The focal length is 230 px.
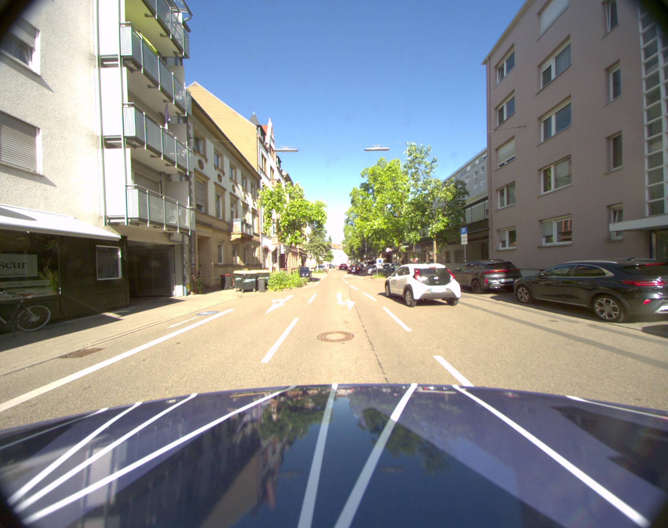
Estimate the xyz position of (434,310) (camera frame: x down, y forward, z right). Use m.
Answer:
(1.51, 8.20, 3.48)

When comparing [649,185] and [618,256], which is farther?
[618,256]

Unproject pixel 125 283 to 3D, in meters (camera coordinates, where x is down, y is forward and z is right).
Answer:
(0.64, 9.13, -8.16)

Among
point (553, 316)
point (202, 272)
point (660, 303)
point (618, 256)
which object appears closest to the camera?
point (660, 303)

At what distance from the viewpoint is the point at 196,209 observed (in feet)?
48.9

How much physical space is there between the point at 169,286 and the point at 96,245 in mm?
4519

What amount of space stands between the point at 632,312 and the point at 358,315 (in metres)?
6.36

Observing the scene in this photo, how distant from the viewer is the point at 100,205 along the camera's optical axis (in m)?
8.06

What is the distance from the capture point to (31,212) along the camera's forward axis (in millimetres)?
6344

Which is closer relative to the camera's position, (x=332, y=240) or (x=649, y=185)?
(x=649, y=185)

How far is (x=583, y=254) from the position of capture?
10.5m

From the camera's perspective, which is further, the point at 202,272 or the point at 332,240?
the point at 332,240

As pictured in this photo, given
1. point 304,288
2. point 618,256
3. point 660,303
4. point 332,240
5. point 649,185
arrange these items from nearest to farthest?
point 660,303 < point 649,185 < point 618,256 < point 304,288 < point 332,240

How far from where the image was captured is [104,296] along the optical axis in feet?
27.0

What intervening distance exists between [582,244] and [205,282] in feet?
65.9

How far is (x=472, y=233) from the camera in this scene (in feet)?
61.5

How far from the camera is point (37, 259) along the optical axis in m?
7.48

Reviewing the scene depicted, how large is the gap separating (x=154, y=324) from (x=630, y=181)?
17430 mm

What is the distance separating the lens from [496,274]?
10409 mm

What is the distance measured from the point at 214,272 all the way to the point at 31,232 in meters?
10.5

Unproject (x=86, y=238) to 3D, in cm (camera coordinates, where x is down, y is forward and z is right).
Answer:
(-74, 627, -666)

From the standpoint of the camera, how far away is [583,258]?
412 inches

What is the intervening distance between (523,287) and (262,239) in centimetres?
2320
